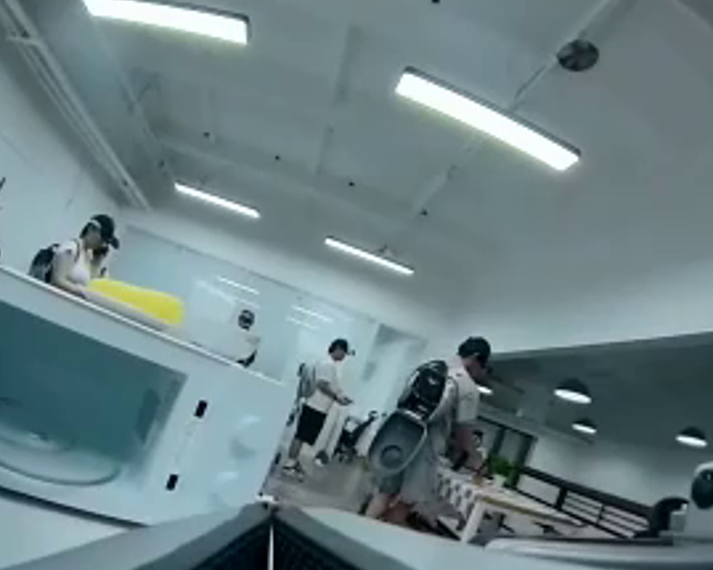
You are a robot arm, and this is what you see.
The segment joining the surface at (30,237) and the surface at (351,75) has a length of 3.94 m.
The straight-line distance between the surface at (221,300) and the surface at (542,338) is 3.82 m.
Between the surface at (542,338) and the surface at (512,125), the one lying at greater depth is the surface at (542,338).
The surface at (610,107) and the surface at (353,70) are 2.10 m apart.
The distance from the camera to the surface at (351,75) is 3.42 m.
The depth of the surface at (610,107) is 2.81 m.
